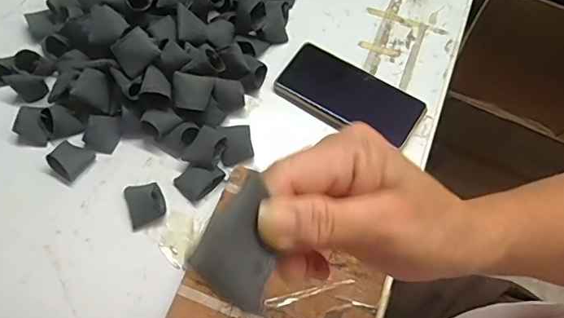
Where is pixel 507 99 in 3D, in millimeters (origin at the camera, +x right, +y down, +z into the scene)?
(630, -166, 1319)

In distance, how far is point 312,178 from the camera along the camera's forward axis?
0.194 m

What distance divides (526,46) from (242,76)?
88.3 cm

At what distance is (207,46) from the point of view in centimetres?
53.6

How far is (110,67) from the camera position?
0.488 m

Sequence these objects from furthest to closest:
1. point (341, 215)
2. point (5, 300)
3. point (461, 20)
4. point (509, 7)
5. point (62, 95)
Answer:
point (509, 7) → point (461, 20) → point (62, 95) → point (5, 300) → point (341, 215)

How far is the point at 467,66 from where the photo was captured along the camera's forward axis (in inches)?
50.07

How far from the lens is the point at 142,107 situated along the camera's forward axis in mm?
496

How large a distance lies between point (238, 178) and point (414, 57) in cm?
26.4

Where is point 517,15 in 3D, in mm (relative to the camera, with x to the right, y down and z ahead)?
(526, -322, 1049)

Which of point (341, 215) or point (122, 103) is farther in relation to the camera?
point (122, 103)

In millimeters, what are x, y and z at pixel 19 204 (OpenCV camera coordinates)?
(-273, 47, 485)

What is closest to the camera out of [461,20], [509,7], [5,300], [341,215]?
[341,215]

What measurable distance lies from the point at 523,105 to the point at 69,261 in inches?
49.00

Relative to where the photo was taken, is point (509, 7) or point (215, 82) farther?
point (509, 7)

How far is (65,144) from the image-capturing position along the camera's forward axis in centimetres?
50.6

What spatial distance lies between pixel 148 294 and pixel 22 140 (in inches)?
8.93

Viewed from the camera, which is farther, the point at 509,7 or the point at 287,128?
the point at 509,7

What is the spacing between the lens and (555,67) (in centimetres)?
114.5

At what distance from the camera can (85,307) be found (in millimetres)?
445

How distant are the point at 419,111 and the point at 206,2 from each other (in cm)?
27.3

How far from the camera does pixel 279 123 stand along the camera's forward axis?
53.2 centimetres

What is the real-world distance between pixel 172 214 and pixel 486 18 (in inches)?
36.69
